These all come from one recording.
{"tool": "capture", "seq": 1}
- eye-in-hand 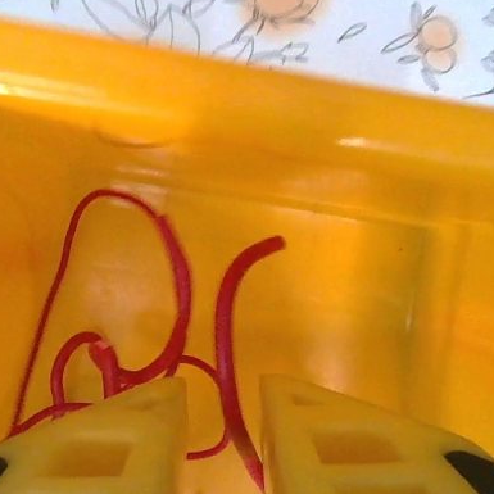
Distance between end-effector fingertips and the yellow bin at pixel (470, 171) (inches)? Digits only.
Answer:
2.3
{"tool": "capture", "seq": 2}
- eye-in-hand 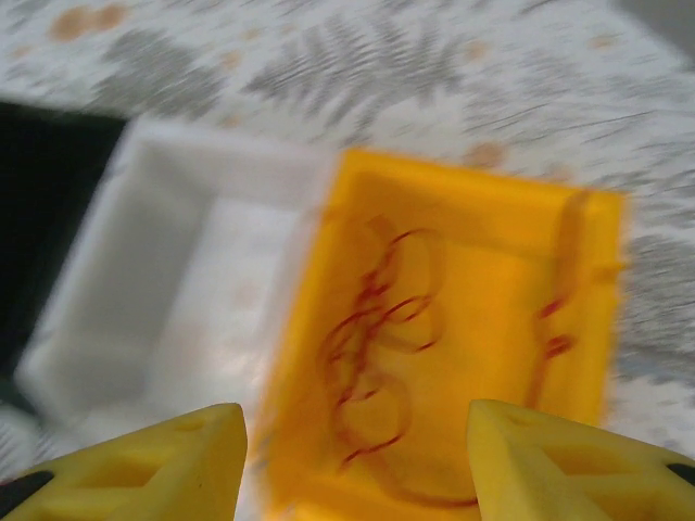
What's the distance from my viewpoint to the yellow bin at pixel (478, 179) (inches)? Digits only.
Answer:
7.3
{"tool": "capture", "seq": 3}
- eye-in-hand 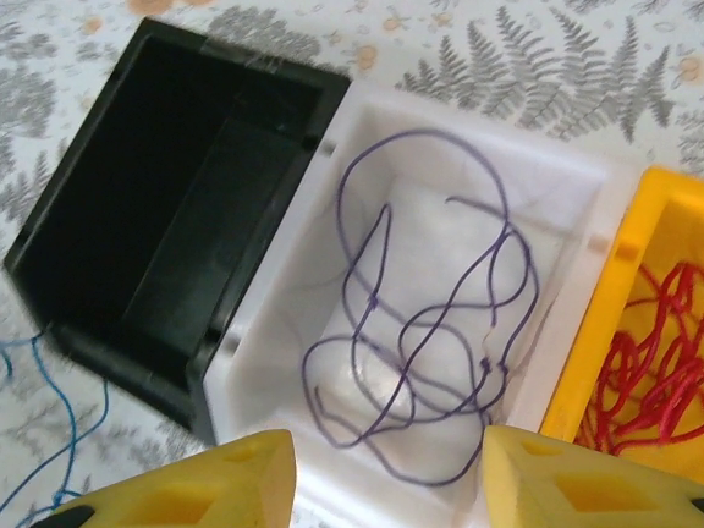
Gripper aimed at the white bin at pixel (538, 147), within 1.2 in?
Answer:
No
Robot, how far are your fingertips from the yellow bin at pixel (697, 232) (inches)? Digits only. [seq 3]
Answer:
5.9
